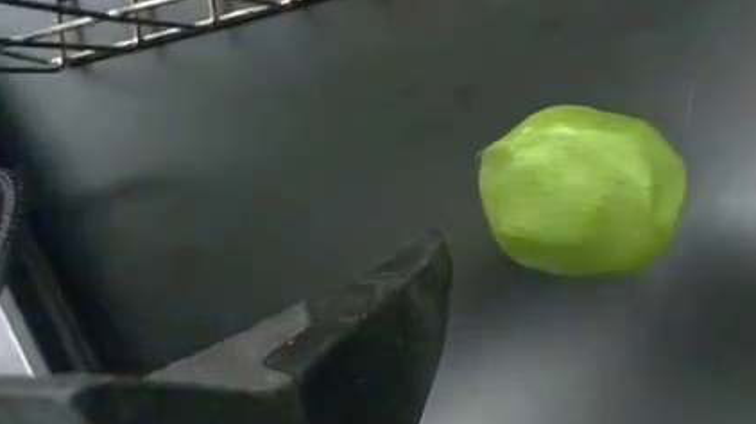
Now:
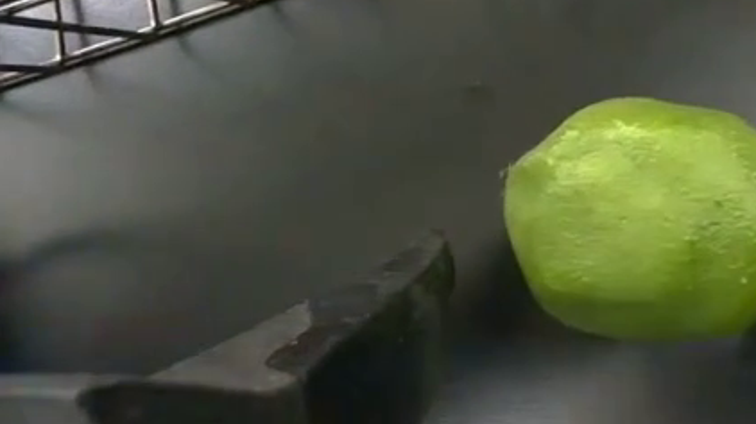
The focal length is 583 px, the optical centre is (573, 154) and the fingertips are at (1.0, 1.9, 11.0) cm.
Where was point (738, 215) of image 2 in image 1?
[633, 191]
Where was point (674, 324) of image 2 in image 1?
[591, 263]
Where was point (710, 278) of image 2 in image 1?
[614, 232]
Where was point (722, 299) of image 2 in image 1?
[623, 247]
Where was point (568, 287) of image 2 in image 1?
[520, 234]
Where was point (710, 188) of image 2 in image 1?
[615, 172]
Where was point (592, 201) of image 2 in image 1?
[537, 176]
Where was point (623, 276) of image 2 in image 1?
[556, 228]
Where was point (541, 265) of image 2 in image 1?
[502, 218]
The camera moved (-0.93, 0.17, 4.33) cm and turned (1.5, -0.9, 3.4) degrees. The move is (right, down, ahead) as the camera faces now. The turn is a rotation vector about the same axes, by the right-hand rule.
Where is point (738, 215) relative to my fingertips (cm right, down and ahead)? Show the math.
Same point in image 1: (633, 191)
Lens distortion: small
With the camera's turn undone = (633, 191) rotated by (-1.5, 0.9, -3.4) degrees = (645, 203)
Disparity in x = 645 − 738 = -93 px
Pixels from centre = 645 − 573 = 72 px
Depth = (focal length × move right − pixels from centre × move ahead) ÷ disparity = (583 × (-0.93) − 72 × 4.33) ÷ (-93) = (-542.19 − 311.76) ÷ (-93) = -853.95 ÷ (-93) = 9.2 cm
Right of the camera = (x − centre x) × depth ÷ focal length = (738 − 573) × 9.2 ÷ 583 = 2.6 cm
Down from the camera = (y − centre y) × depth ÷ focal length = (215 − 154) × 9.2 ÷ 583 = 1.0 cm
From the fingertips = (right, down, depth) − fingertips = (2.6, 1.0, 9.2) − (1.0, 1.9, 11.0) = (1.6, -0.9, -1.8) cm
Between the fingers? maybe
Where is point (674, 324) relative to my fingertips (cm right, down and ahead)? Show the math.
Same point in image 1: (591, 263)
Lens distortion: small
With the camera's turn undone = (591, 263) rotated by (-1.5, 0.9, -3.4) degrees = (607, 277)
Disparity in x = 607 − 674 = -67 px
Pixels from centre = 607 − 573 = 34 px
Depth = (focal length × move right − pixels from centre × move ahead) ÷ disparity = (583 × (-0.93) − 34 × 4.33) ÷ (-67) = (-542.19 − 147.22) ÷ (-67) = -689.41 ÷ (-67) = 10.3 cm
Right of the camera = (x − centre x) × depth ÷ focal length = (674 − 573) × 10.3 ÷ 583 = 1.8 cm
Down from the camera = (y − centre y) × depth ÷ focal length = (324 − 154) × 10.3 ÷ 583 = 3.0 cm
From the fingertips = (right, down, depth) − fingertips = (1.8, 3.0, 10.3) − (1.0, 1.9, 11.0) = (0.8, 1.1, -0.7) cm
Between the fingers? yes
